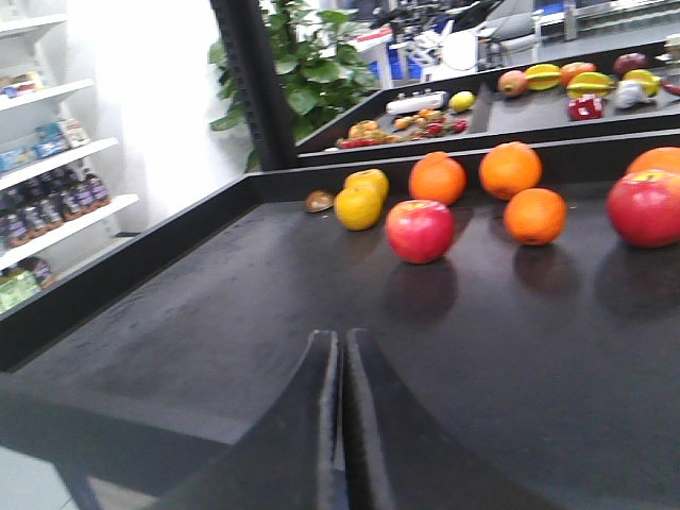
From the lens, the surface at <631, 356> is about 0.49 meters away.
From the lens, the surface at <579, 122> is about 0.97 meters away.
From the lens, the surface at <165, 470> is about 0.49 meters away.
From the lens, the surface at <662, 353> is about 0.48 meters away.
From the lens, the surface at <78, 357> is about 0.74 meters away.
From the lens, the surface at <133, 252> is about 0.95 meters away.
